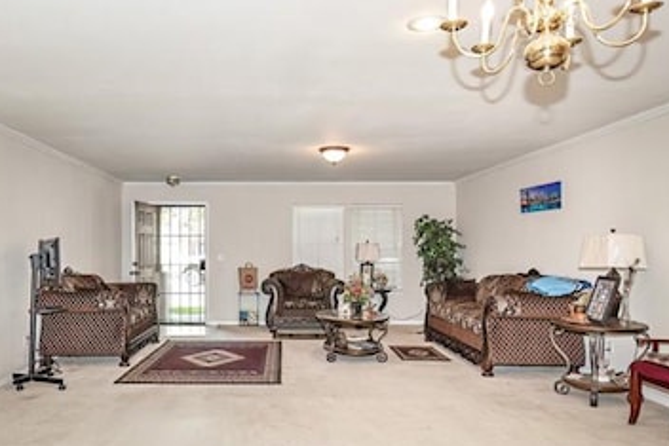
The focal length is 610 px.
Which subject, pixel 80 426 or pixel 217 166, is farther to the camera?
pixel 217 166

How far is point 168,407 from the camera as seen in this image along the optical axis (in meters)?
4.53

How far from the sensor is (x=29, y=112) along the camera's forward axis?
481 cm

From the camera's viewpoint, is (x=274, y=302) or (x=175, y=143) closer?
(x=175, y=143)

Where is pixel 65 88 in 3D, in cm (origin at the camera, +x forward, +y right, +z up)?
(414, -190, 95)

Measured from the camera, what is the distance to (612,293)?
5311 millimetres

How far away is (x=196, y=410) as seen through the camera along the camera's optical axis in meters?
4.44

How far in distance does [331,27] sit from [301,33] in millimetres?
168

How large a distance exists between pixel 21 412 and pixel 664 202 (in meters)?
5.32

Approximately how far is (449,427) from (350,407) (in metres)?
0.80

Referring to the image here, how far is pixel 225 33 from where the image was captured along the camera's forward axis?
10.6 ft

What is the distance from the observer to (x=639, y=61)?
415 centimetres

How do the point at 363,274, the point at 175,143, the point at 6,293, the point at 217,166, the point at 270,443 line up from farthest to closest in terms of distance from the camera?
the point at 363,274 → the point at 217,166 → the point at 175,143 → the point at 6,293 → the point at 270,443

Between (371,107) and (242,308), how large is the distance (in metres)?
5.70

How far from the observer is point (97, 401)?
15.2 ft

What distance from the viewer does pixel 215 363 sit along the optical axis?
20.9 feet

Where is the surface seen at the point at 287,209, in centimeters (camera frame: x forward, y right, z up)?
(1011, -80, 21)

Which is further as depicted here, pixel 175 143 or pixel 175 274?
pixel 175 274

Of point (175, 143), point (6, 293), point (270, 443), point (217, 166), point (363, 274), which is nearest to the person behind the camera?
point (270, 443)

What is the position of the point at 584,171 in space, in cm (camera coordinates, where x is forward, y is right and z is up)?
(664, 243, 48)

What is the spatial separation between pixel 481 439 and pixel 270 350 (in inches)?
144

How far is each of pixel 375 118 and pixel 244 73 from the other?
181 centimetres

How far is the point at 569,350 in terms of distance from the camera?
6.09 meters
